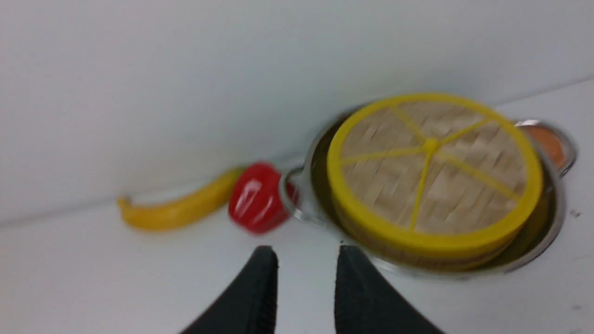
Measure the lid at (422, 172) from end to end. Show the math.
Actual size ≈ 22.8 cm
Edges: (328, 172), (541, 172)
Apparent size = 541 - 328 = 213 px
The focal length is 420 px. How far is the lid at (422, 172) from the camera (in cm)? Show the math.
Depth = focal length × actual size / apparent size = 420 × 22.8 / 213 = 45.0 cm
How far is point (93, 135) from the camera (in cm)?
45.8
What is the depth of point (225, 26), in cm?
40.7
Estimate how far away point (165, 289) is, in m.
0.479
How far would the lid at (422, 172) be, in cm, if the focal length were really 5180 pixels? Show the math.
Depth = focal length × actual size / apparent size = 5180 × 22.8 / 213 = 554.5 cm
